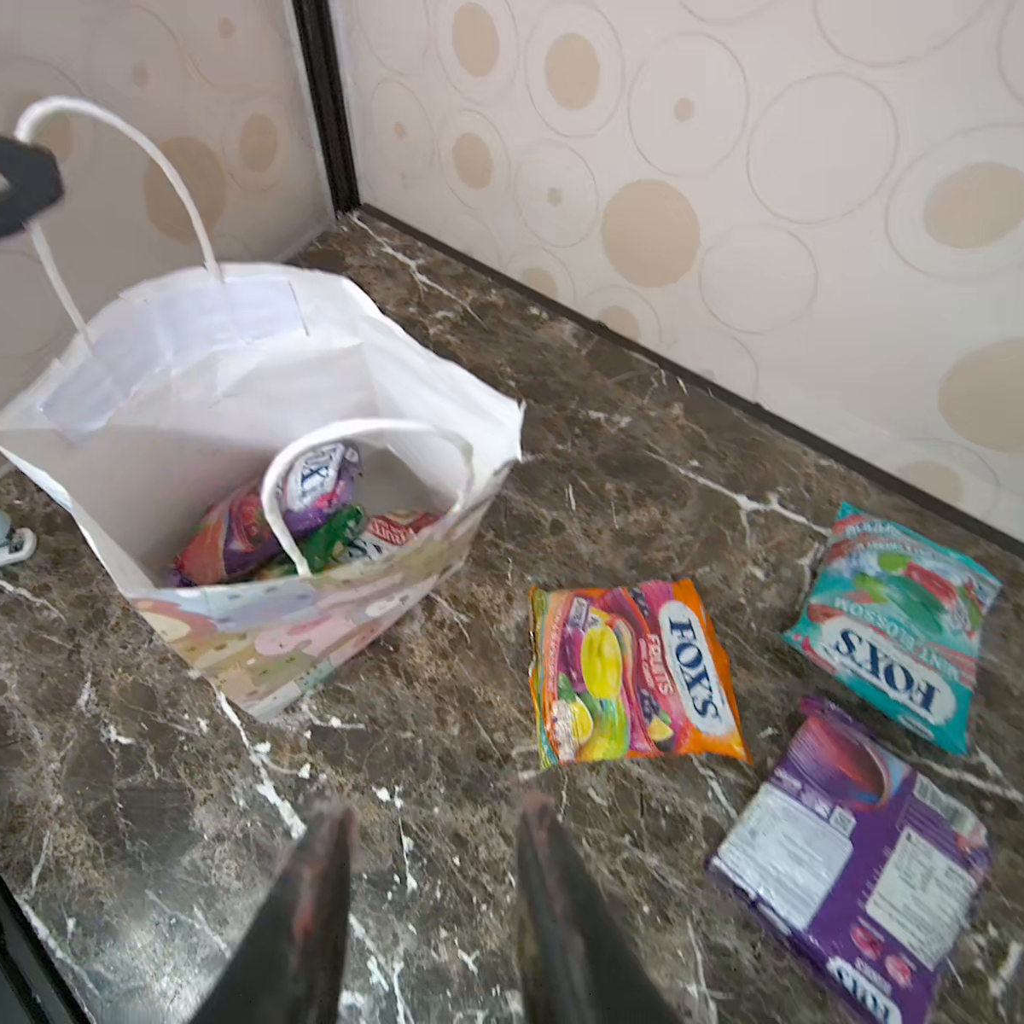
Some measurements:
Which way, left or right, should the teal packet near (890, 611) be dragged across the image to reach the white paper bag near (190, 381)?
Left.
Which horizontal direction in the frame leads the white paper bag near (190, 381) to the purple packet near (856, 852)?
Right.
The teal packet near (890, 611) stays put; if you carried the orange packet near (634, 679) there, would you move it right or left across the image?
Right.
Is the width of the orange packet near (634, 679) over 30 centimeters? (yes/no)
No.
